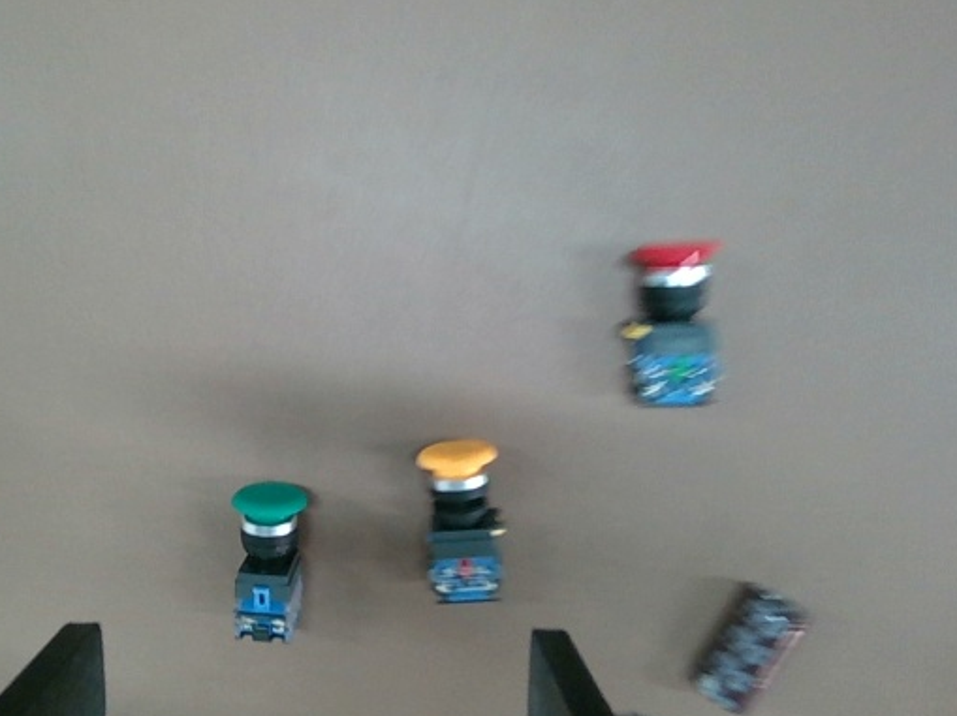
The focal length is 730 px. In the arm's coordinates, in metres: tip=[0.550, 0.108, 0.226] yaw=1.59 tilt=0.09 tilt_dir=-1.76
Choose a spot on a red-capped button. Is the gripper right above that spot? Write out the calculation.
Red-capped button: at (672, 326)
Going straight down, the gripper lands at: (386, 450)
Offset right in the picture ≈ 0.140 m
Offset up in the picture ≈ 0.066 m
Picture right, in the arm's axes = (cos(yaw), sin(yaw)) = (cos(1.59), sin(1.59)) = (-0.019, 1.000)
Picture up, in the arm's axes = (-sin(yaw), cos(yaw)) = (-1.000, -0.019)
Move = offset right × picture right + offset up × picture up = 0.140 × (-0.019, 1.000) + 0.066 × (-1.000, -0.019) = (-0.069, 0.139) m
Goal = tip + move = (0.550, 0.108) + (-0.069, 0.139) = (0.481, 0.247) m
Length of the move = √((-0.069)² + 0.139²) = 0.155 m
Lined up (within 0.02 m)? 0.155 ≥ 0.02, so no
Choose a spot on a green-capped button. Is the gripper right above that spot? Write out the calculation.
Green-capped button: at (269, 559)
Going straight down, the gripper lands at: (386, 450)
Offset right in the picture ≈ -0.060 m
Offset up in the picture ≈ -0.054 m
Picture right, in the arm's axes = (cos(yaw), sin(yaw)) = (cos(1.59), sin(1.59)) = (-0.019, 1.000)
Picture up, in the arm's axes = (-sin(yaw), cos(yaw)) = (-1.000, -0.019)
Move = offset right × picture right + offset up × picture up = -0.060 × (-0.019, 1.000) + (-0.054) × (-1.000, -0.019) = (0.055, -0.059) m
Goal = tip + move = (0.550, 0.108) + (0.055, -0.059) = (0.605, 0.049) m
Length of the move = √(0.055² + (-0.059)²) = 0.081 m
Lined up (within 0.02 m)? 0.081 ≥ 0.02, so no
